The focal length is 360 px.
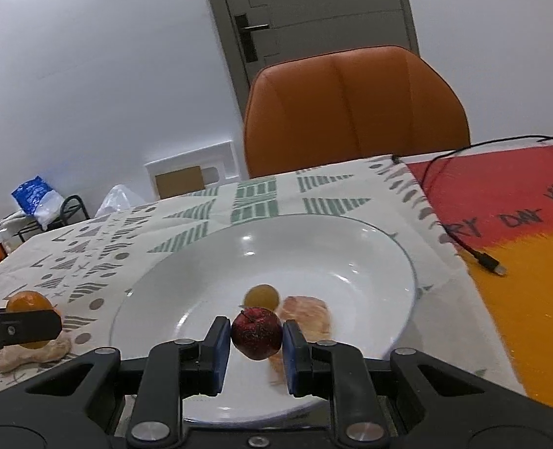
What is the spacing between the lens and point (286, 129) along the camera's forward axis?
733 mm

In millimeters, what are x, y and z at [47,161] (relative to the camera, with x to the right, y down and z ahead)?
(-1332, -384, 1815)

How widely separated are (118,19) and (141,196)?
3.153ft

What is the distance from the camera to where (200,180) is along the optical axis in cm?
179.8

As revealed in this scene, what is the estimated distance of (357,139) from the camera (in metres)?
0.785

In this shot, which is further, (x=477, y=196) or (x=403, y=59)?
(x=403, y=59)

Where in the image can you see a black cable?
(488, 262)

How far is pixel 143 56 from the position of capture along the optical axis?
1.577m

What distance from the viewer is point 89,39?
152.1 cm

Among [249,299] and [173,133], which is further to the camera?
[173,133]

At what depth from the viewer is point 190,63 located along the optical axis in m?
1.595

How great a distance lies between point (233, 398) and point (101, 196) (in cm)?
197.3

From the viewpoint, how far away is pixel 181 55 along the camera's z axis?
5.177 feet

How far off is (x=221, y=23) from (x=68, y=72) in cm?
85.7

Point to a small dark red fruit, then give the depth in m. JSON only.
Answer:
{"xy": [257, 333], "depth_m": 0.122}

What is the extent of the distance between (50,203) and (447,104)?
1959mm

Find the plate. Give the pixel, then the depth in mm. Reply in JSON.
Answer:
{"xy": [200, 278], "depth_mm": 305}

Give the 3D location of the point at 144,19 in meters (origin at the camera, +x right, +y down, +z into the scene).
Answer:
(-0.626, -1.002, 1.492)

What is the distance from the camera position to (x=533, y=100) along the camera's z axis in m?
0.790

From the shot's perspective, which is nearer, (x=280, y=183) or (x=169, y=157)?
(x=280, y=183)
